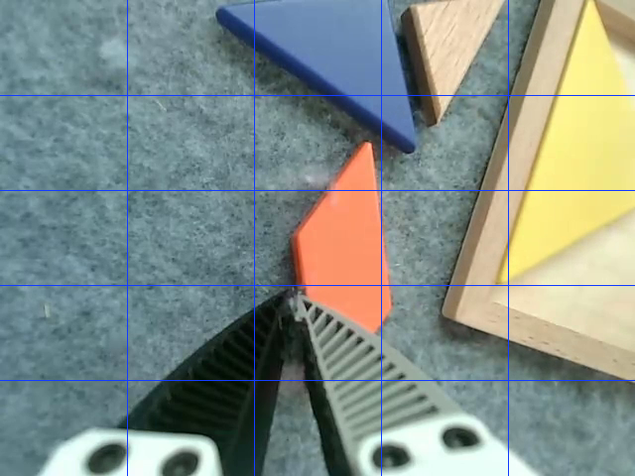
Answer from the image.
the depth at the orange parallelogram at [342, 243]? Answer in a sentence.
The distance between the camera and the orange parallelogram at [342, 243] comes out to 12.1 centimeters.

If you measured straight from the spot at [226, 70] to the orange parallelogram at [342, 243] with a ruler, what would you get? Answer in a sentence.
In the real scene, the spot at [226, 70] and the orange parallelogram at [342, 243] are separated by 5.6 centimeters, point to point.

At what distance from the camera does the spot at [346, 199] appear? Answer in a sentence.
Relative to the camera, the spot at [346, 199] sits at a depth of 12.1 centimeters.

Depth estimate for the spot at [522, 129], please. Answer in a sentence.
The spot at [522, 129] has a depth from the camera of 13.5 centimeters.

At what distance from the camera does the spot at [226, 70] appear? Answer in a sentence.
The camera sees the spot at [226, 70] at a depth of 12.1 centimeters.

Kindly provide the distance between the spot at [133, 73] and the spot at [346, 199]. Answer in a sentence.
The distance of the spot at [133, 73] from the spot at [346, 199] is about 6.4 centimeters.

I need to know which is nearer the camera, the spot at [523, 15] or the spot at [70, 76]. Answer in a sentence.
Comparing how far the spot at [523, 15] and the spot at [70, 76] are from the camera, the nearer is the spot at [70, 76].

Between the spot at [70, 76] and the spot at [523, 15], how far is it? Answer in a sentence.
The actual distance between the spot at [523, 15] and the spot at [70, 76] is close to 13.5 centimeters.

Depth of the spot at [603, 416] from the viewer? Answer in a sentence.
The estimated depth of the spot at [603, 416] from the camera is 15.3 centimeters.

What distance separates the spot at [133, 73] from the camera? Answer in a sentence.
The spot at [133, 73] appears at a camera distance of 11.5 centimeters.

